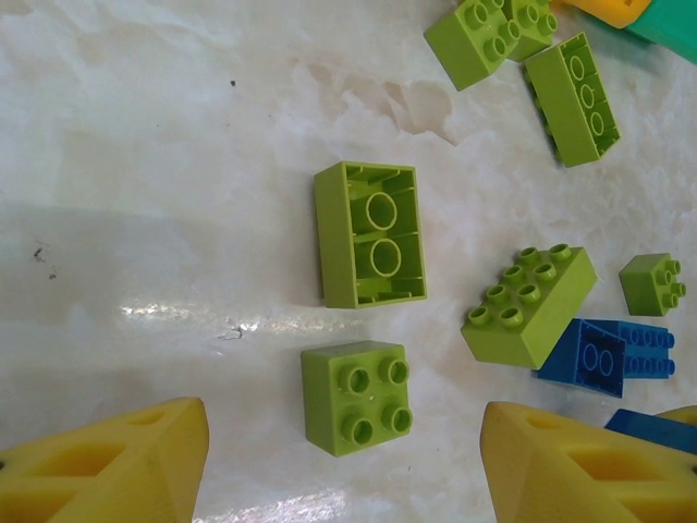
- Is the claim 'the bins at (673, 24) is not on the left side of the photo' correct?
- yes
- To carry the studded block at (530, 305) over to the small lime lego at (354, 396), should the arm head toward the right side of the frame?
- no
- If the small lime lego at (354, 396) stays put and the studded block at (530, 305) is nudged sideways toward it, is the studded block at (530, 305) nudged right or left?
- left
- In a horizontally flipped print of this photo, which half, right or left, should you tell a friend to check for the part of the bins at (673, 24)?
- left
